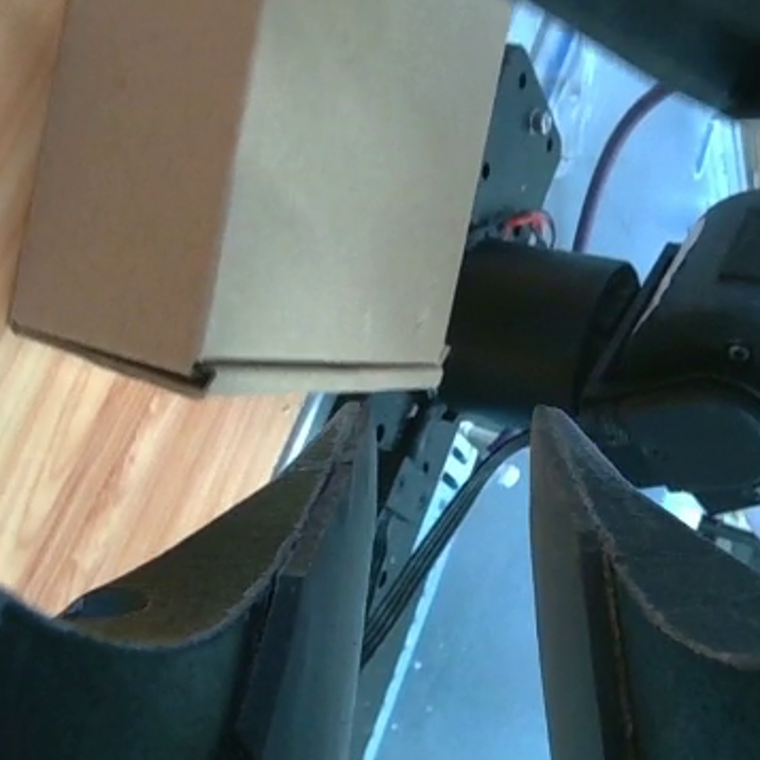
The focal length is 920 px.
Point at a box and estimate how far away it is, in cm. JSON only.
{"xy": [275, 71], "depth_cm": 15.7}
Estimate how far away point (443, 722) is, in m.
0.404
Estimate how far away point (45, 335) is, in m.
0.171
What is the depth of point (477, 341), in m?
0.287
